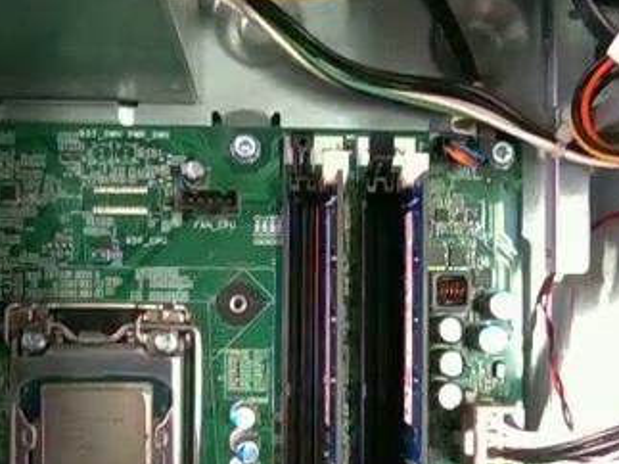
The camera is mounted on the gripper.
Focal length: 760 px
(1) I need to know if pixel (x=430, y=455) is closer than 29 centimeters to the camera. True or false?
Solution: True
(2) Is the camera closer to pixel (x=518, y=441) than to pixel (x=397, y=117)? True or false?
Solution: True
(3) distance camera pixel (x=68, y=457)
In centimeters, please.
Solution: 19.8
